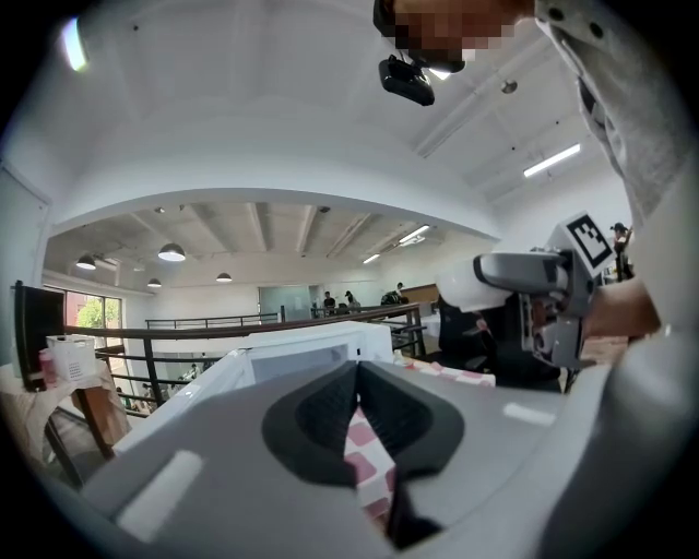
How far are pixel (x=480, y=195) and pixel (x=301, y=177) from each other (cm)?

roughly 447.9 cm

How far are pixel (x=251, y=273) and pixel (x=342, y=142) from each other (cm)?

roughly 565.4 cm

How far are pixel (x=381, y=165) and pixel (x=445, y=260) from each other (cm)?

roughly 432.2 cm

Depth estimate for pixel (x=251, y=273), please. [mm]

roughly 5778 mm

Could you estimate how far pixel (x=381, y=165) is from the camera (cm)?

roughly 209.9 cm

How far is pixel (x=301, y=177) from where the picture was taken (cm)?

roughly 156.6 cm

